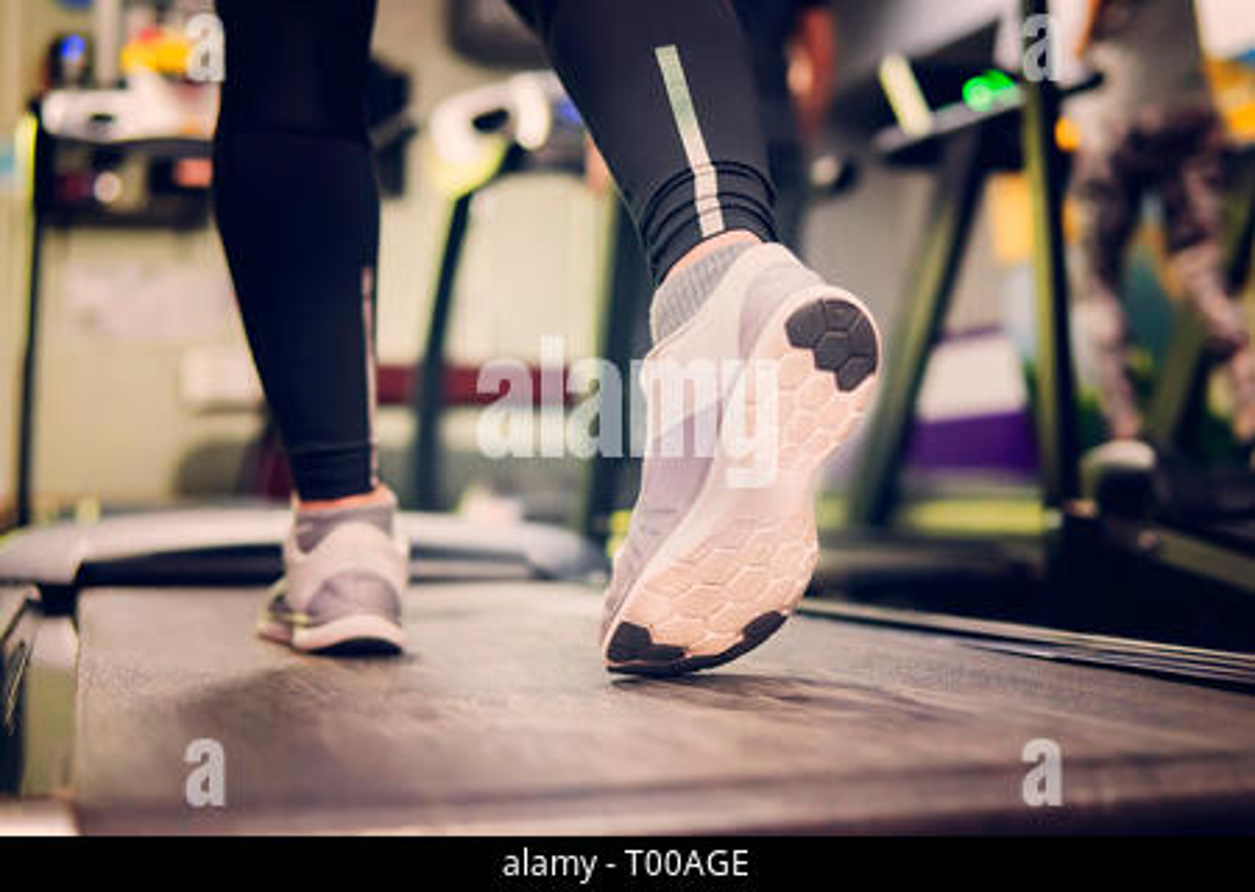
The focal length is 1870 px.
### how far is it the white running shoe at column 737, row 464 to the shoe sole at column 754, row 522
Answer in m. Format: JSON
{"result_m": 0.034}

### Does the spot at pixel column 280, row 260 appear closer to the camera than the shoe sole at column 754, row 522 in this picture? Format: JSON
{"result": false}

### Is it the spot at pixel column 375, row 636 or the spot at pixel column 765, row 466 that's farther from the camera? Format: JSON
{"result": "spot at pixel column 375, row 636"}

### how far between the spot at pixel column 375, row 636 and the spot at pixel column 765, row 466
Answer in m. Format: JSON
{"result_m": 0.338}

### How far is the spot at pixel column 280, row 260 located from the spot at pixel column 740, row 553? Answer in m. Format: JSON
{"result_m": 0.396}

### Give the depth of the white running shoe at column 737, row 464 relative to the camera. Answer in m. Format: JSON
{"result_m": 1.031}

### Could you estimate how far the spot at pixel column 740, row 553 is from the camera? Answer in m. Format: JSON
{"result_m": 1.032}

